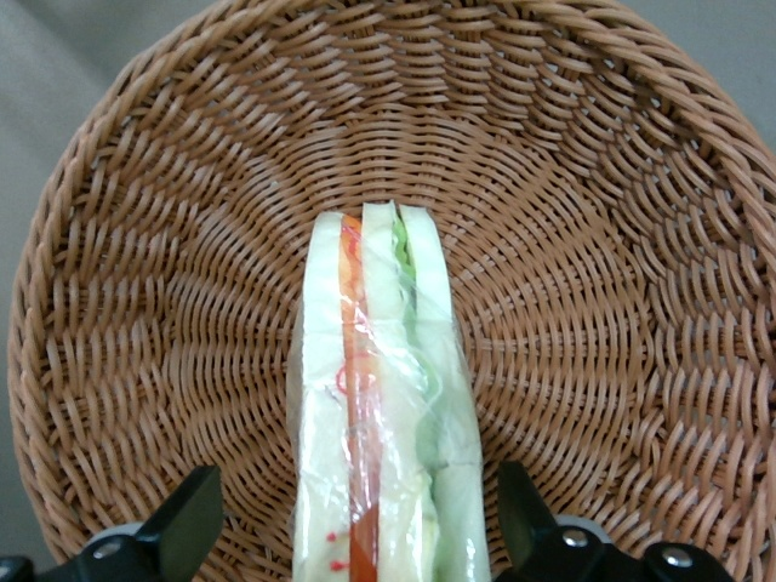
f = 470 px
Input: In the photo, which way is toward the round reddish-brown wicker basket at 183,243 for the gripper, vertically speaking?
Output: up
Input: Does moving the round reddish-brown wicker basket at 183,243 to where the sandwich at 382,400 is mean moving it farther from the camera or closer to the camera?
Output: closer
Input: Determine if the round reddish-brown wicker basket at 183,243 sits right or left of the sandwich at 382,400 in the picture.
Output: left
